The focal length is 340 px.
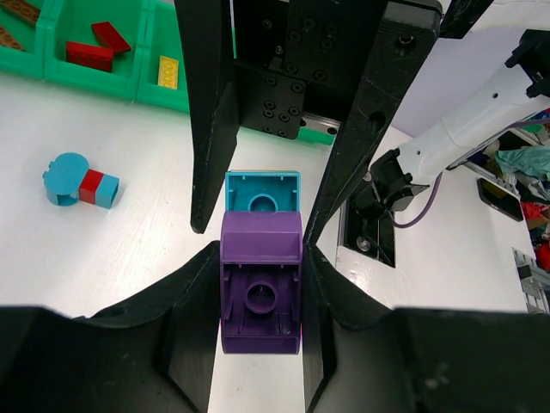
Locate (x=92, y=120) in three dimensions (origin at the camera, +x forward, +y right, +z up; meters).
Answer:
(0.489, -0.263, 0.133)

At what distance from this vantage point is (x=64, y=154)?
1.370 feet

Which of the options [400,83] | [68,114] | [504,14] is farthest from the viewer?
[68,114]

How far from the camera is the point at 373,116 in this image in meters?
0.146

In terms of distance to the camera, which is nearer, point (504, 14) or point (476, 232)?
point (504, 14)

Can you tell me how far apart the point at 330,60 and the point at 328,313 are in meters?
0.124

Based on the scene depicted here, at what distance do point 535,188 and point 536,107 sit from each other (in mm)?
2126

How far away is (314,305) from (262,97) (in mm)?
137

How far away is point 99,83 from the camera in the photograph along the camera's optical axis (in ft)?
1.585

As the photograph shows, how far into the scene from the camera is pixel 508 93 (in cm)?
39.6

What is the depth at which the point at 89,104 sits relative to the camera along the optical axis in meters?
0.500

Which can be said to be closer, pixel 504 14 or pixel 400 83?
pixel 400 83

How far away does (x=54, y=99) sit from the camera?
1.569 ft

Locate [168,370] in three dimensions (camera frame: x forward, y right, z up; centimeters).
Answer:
(6.7, -2.1, -3.2)

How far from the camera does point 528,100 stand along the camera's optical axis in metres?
0.384

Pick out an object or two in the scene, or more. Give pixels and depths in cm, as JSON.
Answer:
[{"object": "teal brick", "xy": [262, 192], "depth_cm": 14.3}, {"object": "yellow brick", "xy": [168, 70], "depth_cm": 57.9}]

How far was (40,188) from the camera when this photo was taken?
1.365 ft

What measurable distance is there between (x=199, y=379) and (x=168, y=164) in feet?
1.484
